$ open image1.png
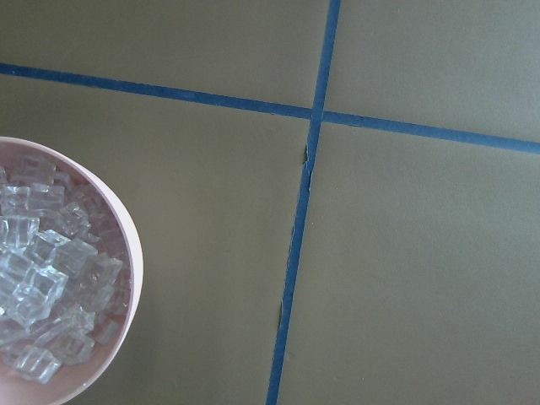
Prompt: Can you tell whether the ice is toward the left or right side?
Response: Left.

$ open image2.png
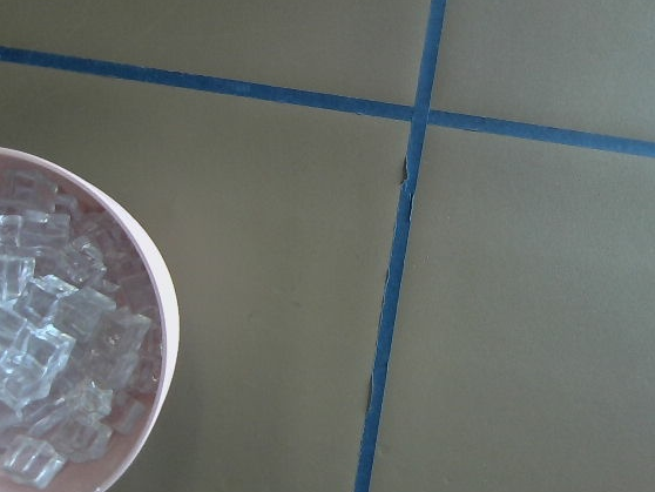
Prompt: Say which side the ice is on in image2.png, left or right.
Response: Left.

